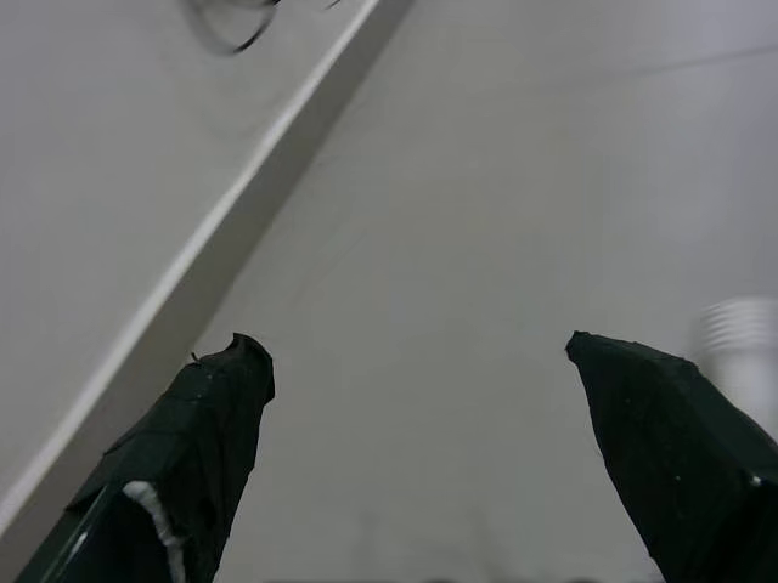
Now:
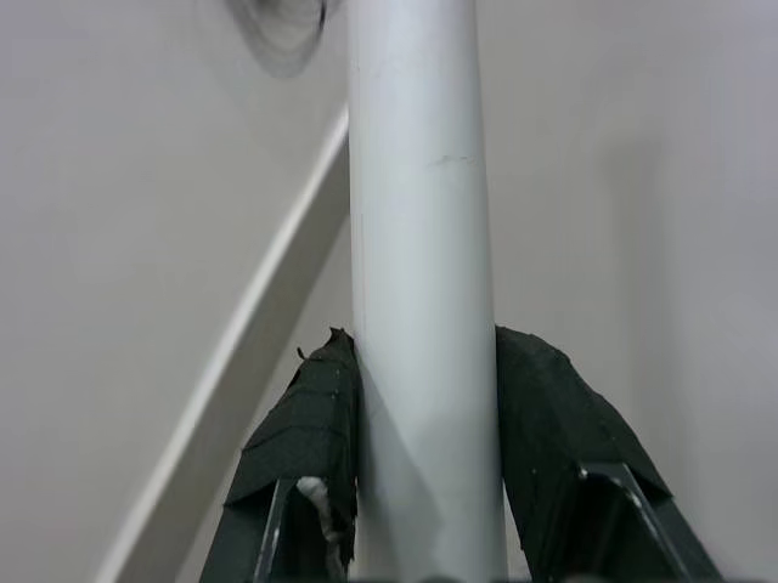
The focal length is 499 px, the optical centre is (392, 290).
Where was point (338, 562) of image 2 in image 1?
on the gripper
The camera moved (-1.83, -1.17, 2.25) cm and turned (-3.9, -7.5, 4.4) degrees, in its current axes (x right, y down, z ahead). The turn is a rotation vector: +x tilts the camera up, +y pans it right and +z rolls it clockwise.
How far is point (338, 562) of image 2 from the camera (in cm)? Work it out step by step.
In image 1: it moves with the camera, so can't triangulate
Depth ≈ 6.6 cm
